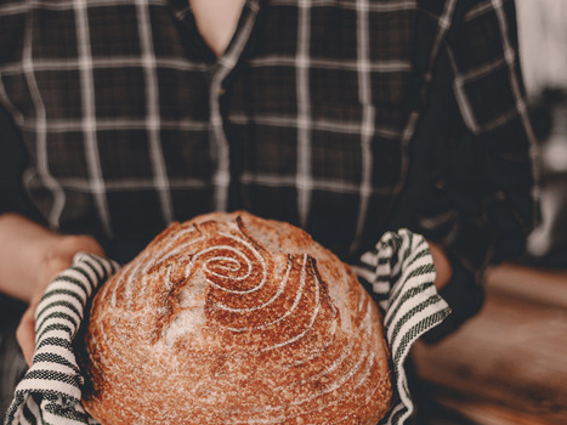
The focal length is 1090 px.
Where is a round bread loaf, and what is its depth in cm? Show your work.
Pixel: (237, 346)
Opposite edges: (89, 332), (387, 363)
Apparent size = √((387 − 89)² + (363 − 332)²) = 300 px
Physical size ≈ 22.2 cm
Distance from the camera = focal length × physical size ÷ apparent size = 1090 × 22.2 ÷ 300 = 80.7 cm
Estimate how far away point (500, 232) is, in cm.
102.1
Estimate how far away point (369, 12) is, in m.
0.974
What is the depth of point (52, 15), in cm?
98.6
